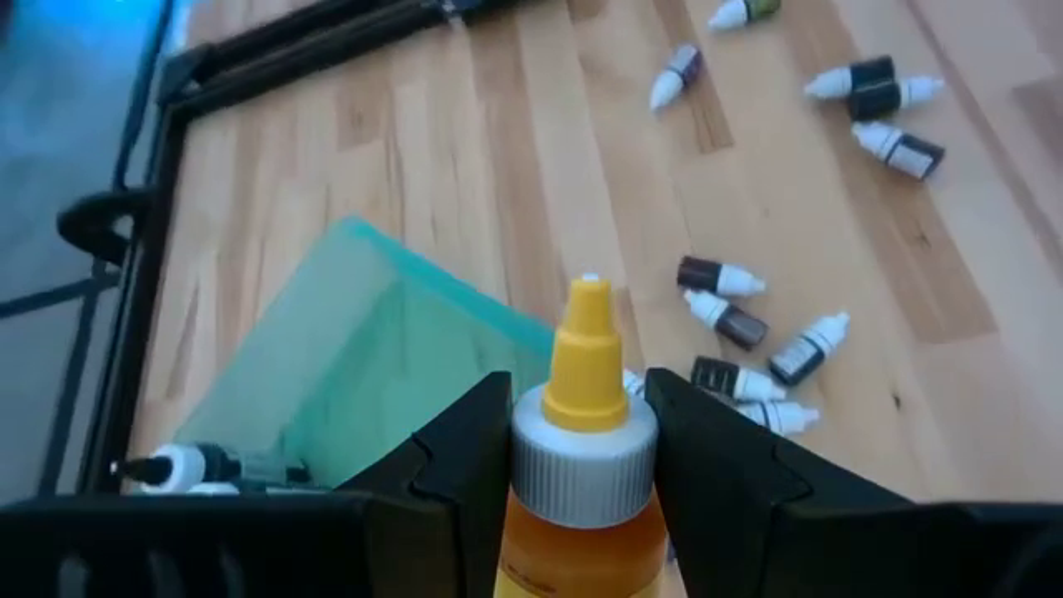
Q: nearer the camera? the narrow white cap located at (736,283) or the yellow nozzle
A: The yellow nozzle.
